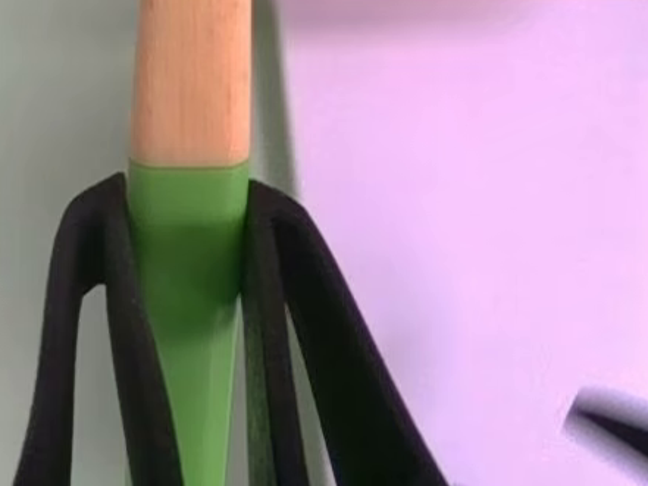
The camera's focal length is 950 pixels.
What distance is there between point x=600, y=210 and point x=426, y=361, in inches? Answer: They're about 6.6 in apart.
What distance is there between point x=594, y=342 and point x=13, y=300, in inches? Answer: They're about 14.3 in apart.
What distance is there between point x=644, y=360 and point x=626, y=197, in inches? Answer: They're about 3.8 in apart.
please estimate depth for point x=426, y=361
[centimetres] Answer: Roughly 47.3 cm from the viewpoint.
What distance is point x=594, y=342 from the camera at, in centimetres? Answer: 57.5 cm.
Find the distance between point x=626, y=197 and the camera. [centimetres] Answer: About 60.0 cm.
